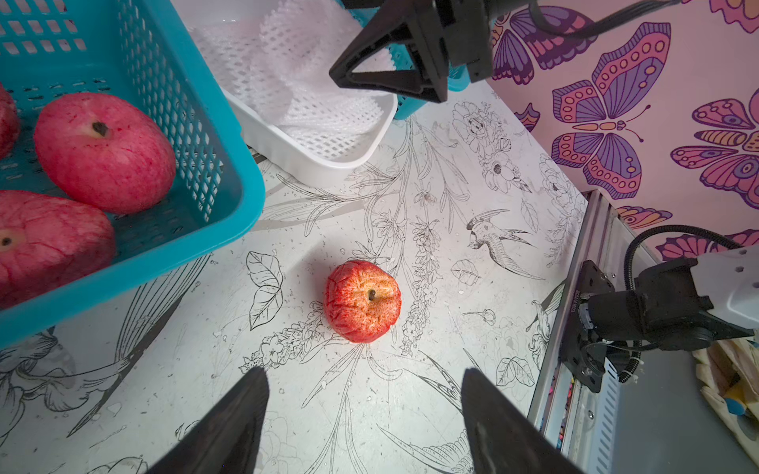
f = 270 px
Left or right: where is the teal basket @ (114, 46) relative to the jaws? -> left
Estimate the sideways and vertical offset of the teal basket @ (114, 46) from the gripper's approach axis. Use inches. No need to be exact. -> left 9 in / up 5 in
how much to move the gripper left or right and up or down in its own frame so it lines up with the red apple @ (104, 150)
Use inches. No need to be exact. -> left 7 in / up 2 in
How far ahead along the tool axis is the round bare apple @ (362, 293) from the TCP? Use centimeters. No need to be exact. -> approximately 11 cm
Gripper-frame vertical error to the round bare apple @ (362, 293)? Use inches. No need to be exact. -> down 2 in
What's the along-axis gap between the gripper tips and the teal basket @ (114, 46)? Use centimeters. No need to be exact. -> approximately 22 cm
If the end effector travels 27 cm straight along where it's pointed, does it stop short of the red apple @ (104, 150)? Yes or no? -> no
